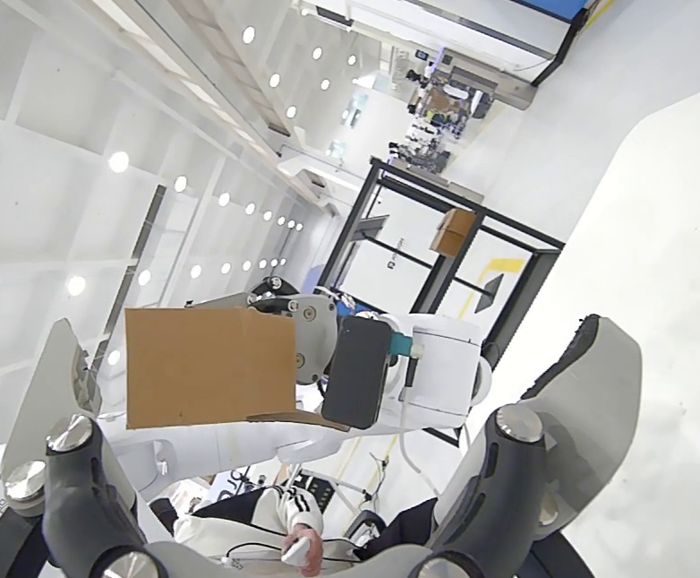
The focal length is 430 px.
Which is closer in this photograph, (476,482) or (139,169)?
(476,482)

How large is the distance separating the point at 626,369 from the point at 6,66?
4.018 metres

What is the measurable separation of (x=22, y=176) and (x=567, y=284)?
3984 mm

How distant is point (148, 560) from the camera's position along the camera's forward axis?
0.056 m

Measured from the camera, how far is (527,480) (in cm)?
7.1

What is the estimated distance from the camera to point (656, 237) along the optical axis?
514mm

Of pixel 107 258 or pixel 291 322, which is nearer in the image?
pixel 291 322

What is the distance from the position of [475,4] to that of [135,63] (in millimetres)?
3120

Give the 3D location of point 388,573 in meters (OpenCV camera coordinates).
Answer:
(0.005, 0.041, 0.060)

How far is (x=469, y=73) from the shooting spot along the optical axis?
173.24 inches

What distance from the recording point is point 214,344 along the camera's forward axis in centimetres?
27.6

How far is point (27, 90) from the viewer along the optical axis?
2.976 meters

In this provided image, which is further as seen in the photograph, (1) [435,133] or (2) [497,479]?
(1) [435,133]

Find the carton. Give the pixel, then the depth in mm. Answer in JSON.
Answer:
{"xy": [206, 366], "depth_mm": 273}

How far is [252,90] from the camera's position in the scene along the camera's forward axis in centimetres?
526.6

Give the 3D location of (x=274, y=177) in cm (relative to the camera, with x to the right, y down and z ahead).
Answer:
(-119.2, -154.2, 604.2)

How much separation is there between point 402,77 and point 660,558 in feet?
18.524

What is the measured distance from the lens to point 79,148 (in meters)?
3.526
